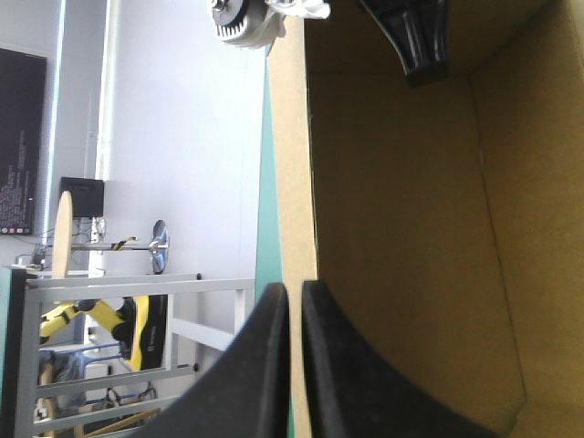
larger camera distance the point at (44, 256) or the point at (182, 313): the point at (44, 256)
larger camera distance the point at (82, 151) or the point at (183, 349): the point at (82, 151)
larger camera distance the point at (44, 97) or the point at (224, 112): the point at (44, 97)
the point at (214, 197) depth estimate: 285 cm
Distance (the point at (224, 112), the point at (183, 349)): 163 cm
